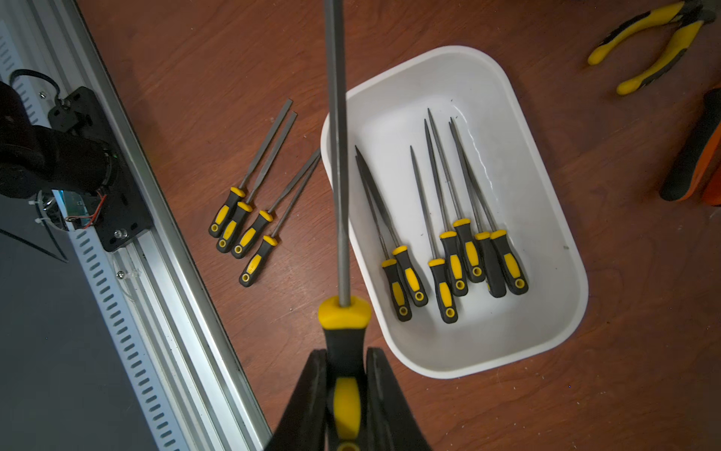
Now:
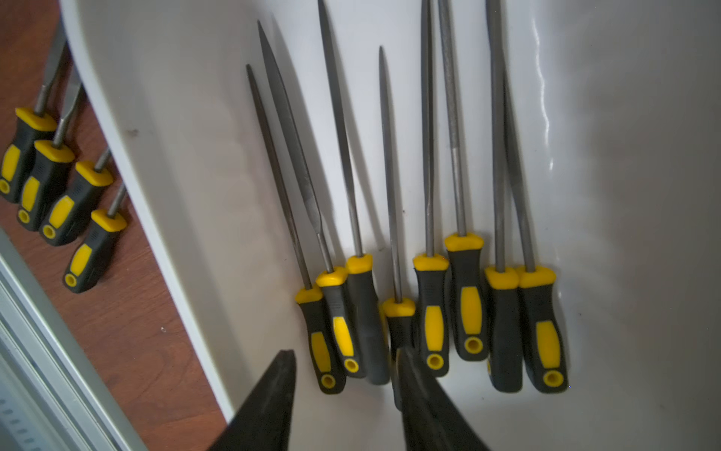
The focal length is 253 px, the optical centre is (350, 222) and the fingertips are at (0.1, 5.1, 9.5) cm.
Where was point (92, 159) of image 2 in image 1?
[264, 208]
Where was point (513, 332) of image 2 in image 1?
[494, 261]
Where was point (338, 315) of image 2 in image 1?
[407, 267]
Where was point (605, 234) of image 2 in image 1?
[523, 207]
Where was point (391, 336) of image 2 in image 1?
[434, 278]
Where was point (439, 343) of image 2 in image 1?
[460, 274]
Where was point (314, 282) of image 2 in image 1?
[391, 254]
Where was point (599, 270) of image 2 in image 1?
[525, 224]
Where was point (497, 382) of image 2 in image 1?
[493, 291]
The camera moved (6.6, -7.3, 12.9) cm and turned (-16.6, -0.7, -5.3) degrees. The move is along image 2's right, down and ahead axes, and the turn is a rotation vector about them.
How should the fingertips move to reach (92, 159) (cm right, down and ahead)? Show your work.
In image 1: (264, 208)
Lens distortion: small
Without the rotation = (264, 208) rotated by (16.6, 0.7, 5.3) degrees = (267, 123)
Disparity in x = 267 - 92 = 175 px
Pixels from centre = 267 - 350 = -83 px
Depth = (focal length * move right - pixels from centre * move ahead) / disparity = (253 * 6.6 - (-83) * 12.9) / 175 = (1669.8 - (-1070.7)) / 175 = 2740.5 / 175 = 15.7 cm
Right of the camera ≈ -16.1 cm
Down from the camera ≈ -3.7 cm
From the fingertips = (right, down, depth) - fingertips = (-16.1, -3.7, 15.7) - (0.1, 5.1, 9.5) = (-16.2, -8.8, 6.2) cm
Would the fingertips close on that exact spot? no
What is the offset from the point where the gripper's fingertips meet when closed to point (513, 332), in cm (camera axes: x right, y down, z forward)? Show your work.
In image 1: (494, 261)
Lens distortion: small
Without the rotation = (494, 261) rotated by (16.6, 0.7, 5.3) degrees = (496, 201)
Disparity in y = 201 - 332 = -131 px
Pixels from centre = 201 - 222 = -21 px
Depth = (focal length * move down - pixels from centre * move ahead) / disparity = (253 * (-7.3) - (-21) * 12.9) / (-131) = (-1846.9 - (-270.9)) / (-131) = -1576 / (-131) = 12.0 cm
Right of the camera ≈ 7.7 cm
Down from the camera ≈ 4.9 cm
From the fingertips = (right, down, depth) - fingertips = (7.7, 4.9, 12.0) - (0.1, 5.1, 9.5) = (7.6, -0.2, 2.5) cm
Would the fingertips close on that exact spot? no
